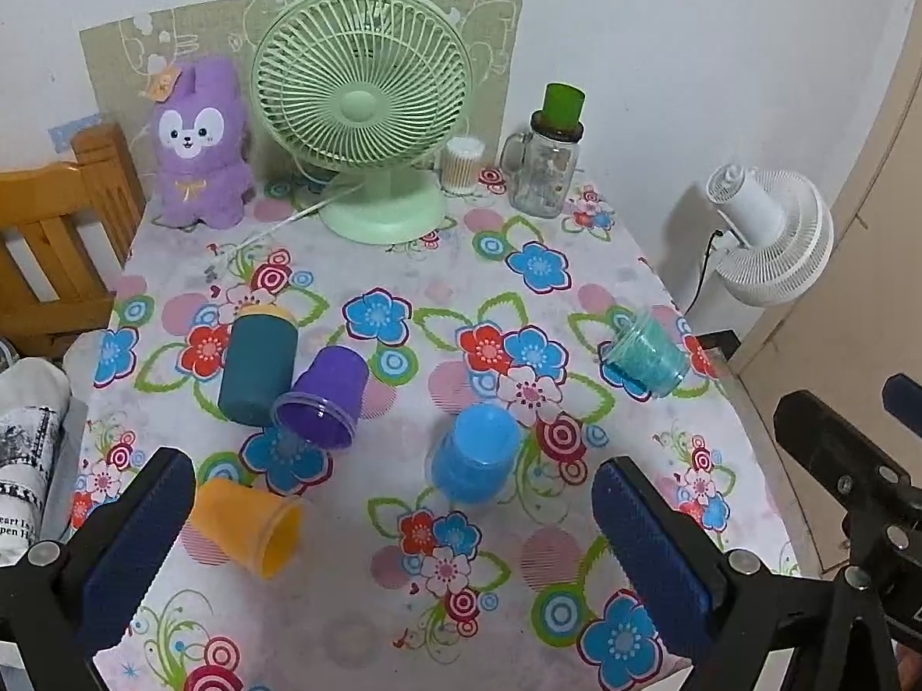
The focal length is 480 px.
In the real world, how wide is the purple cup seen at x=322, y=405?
roughly 59 millimeters
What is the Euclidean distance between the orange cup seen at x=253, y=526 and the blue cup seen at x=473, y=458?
Close to 169 millimeters.
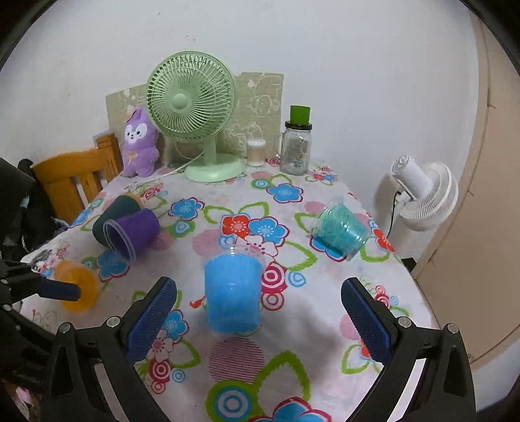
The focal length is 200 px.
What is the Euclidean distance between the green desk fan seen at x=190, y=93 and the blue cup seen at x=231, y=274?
Close to 352 millimeters.
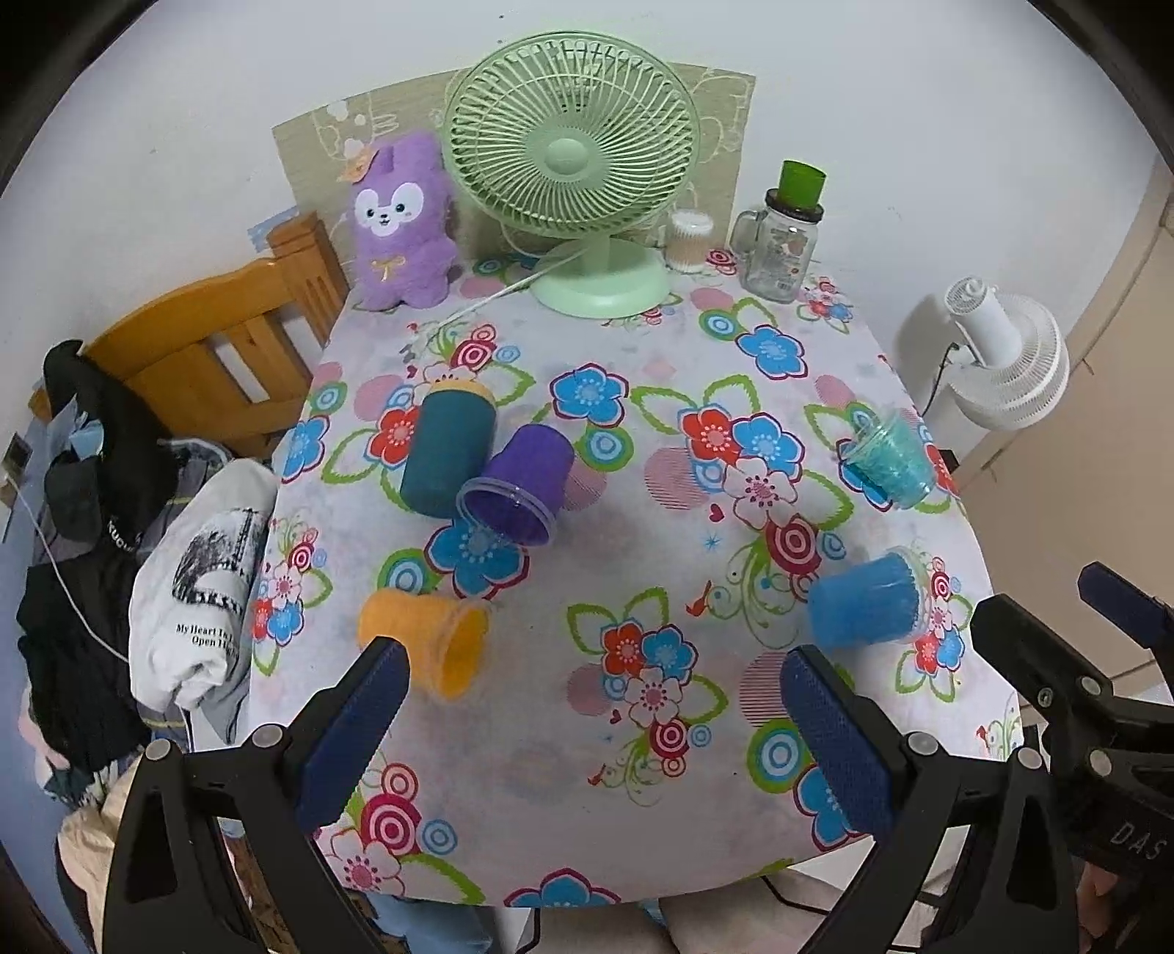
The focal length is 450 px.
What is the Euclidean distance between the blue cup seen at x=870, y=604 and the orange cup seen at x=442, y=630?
Close to 286 millimeters.
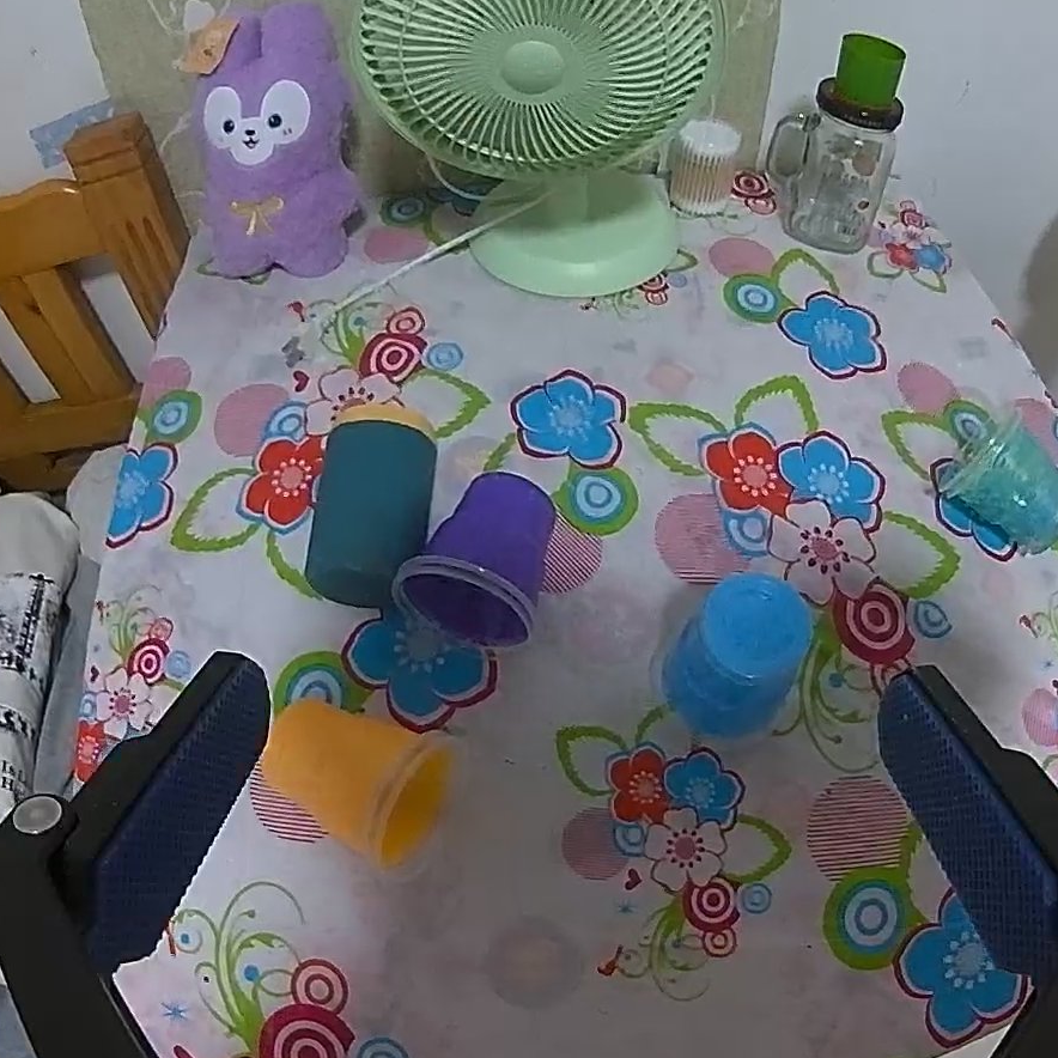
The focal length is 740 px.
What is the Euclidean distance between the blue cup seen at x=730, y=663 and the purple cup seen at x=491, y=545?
Close to 129 millimeters.
